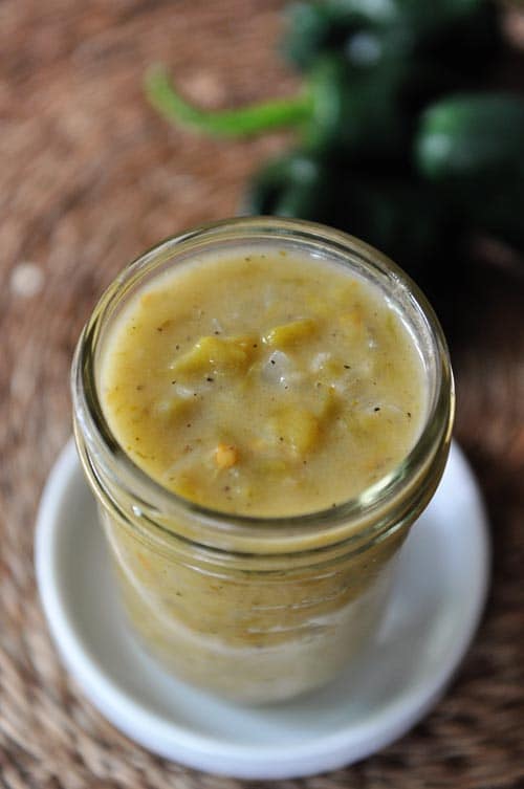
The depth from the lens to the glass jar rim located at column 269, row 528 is 13.8 inches.
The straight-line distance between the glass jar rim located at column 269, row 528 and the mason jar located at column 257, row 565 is 0.5 inches.
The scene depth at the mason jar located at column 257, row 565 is 14.2 inches.
